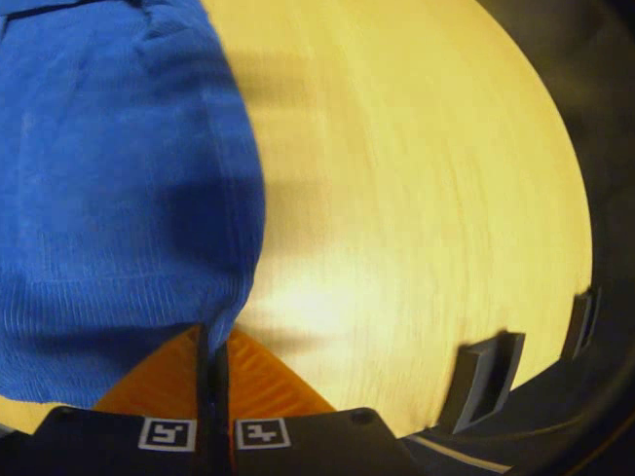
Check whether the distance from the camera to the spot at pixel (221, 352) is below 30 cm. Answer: Yes.
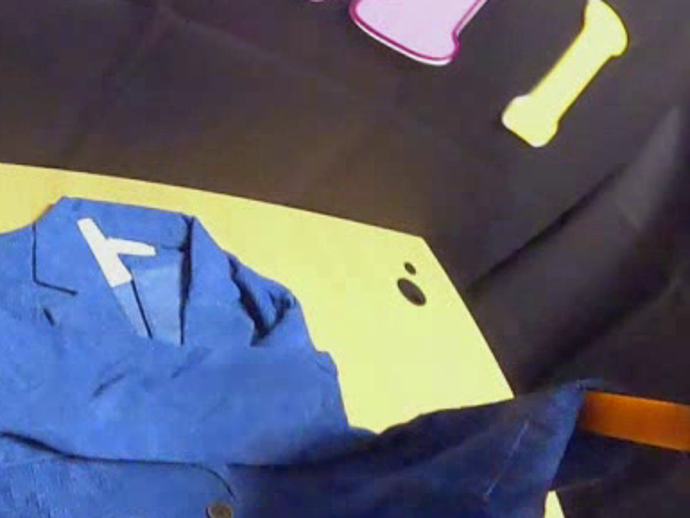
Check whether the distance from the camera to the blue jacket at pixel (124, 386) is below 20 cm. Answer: No.
